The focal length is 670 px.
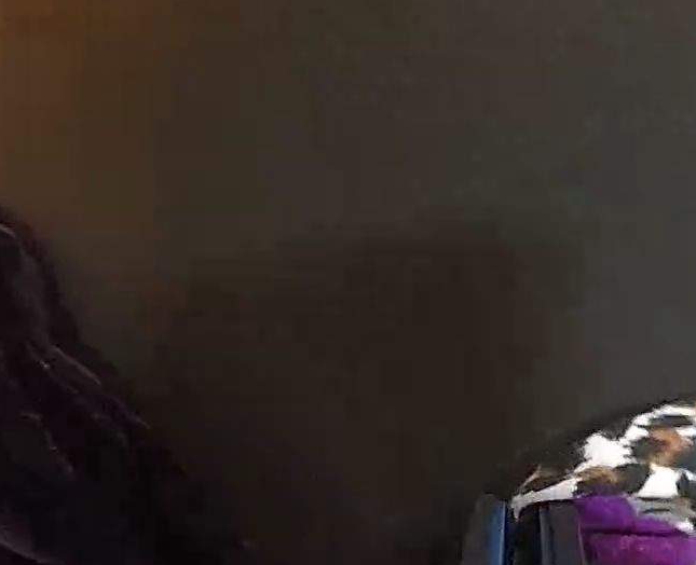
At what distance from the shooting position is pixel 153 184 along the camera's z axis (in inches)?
8.40

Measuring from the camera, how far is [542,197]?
17.2 centimetres

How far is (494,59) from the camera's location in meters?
0.202

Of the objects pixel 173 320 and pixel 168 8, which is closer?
pixel 173 320

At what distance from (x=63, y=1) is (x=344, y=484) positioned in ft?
0.973

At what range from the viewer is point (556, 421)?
5.51 inches

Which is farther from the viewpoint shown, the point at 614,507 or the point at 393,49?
the point at 393,49

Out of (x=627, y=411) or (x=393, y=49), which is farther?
(x=393, y=49)

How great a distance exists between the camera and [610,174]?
6.71 inches

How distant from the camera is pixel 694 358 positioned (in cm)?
13.9

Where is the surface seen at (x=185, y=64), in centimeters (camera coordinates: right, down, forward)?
(-6.6, -8.3, 24.3)

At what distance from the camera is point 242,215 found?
0.639 ft

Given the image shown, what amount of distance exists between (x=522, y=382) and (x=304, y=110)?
0.369 feet

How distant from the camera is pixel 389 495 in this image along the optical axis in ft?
0.459

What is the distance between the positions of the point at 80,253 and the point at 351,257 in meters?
0.094

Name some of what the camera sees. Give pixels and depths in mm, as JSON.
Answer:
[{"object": "dark table", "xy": [489, 101], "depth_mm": 194}]

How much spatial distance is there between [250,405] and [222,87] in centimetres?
12.1

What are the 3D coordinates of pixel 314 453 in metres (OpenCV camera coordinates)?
(-0.008, 0.039, 0.150)
